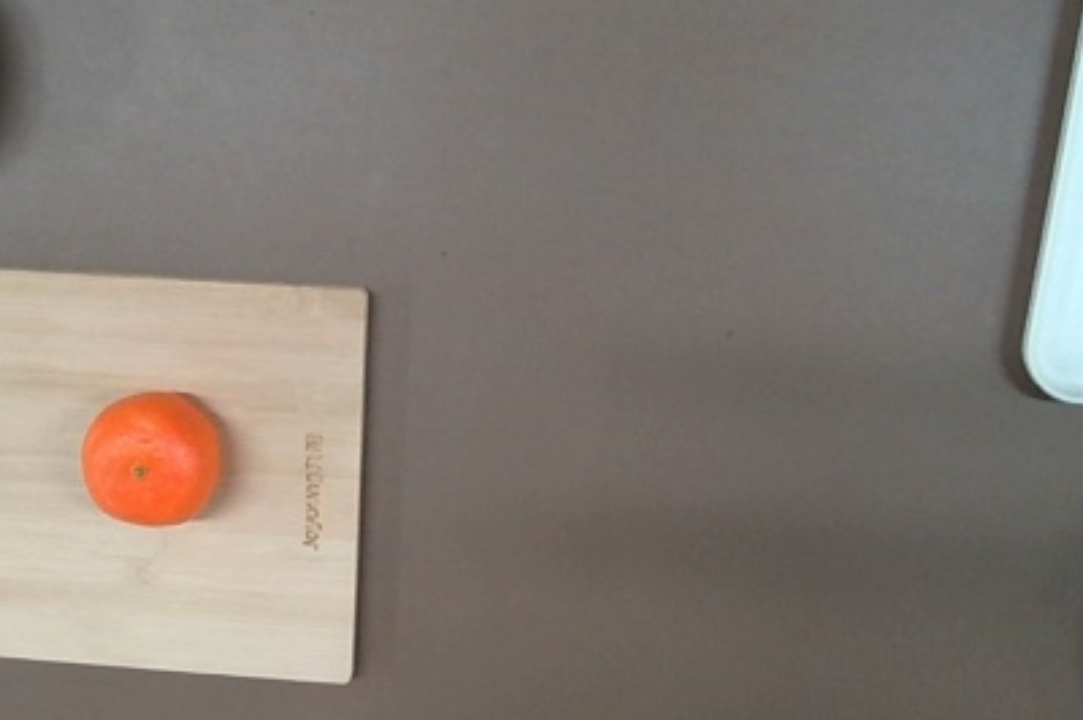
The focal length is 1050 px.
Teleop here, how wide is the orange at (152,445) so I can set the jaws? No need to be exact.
I'd say 7 centimetres.
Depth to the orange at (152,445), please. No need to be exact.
Estimated at 55 centimetres.
